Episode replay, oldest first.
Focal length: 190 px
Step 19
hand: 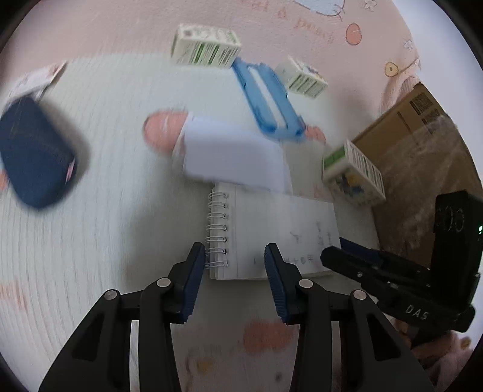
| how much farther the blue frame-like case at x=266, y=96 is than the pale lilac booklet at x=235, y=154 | 54 mm |
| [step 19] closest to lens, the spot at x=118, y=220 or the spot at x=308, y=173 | the spot at x=118, y=220 |
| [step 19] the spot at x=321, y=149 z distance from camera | 222 mm |
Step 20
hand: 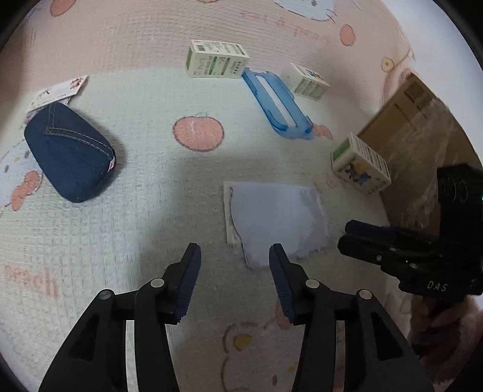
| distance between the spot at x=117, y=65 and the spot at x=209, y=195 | 244 mm |
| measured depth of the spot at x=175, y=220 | 128 mm |
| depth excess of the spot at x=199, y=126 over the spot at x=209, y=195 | 29 mm |
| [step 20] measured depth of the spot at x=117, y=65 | 170 mm |
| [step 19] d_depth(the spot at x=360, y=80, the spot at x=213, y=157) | 164 mm |
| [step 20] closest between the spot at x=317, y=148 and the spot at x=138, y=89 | the spot at x=138, y=89 |
